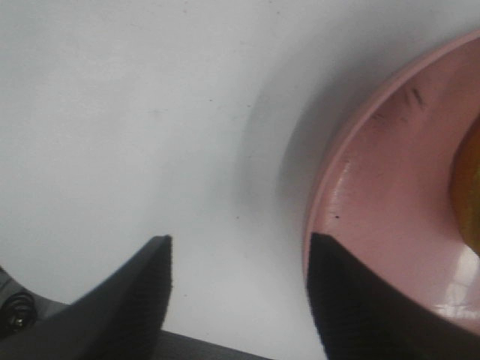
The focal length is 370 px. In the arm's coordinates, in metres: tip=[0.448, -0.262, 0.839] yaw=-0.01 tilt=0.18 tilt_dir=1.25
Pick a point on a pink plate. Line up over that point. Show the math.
Pink plate: at (380, 200)
Going straight down, the gripper lands at: (230, 208)
Gap right in the picture ≈ 0.074 m
Gap up in the picture ≈ 0.003 m
Picture right, in the arm's axes = (cos(yaw), sin(yaw)) = (cos(-0.01), sin(-0.01)) = (1.000, -0.010)
Picture up, in the arm's axes = (-sin(yaw), cos(yaw)) = (0.010, 1.000)
Move = gap right * picture right + gap up * picture up = 0.074 * (1.000, -0.010) + 0.003 * (0.010, 1.000) = (0.074, 0.002) m
New position = tip + move = (0.448, -0.262) + (0.074, 0.002) = (0.522, -0.260) m
Length of the move = sqrt(0.074^2 + 0.002^2) = 0.074 m
Lined up to begin with (within 0.02 m)? 0.074 >= 0.02, so no
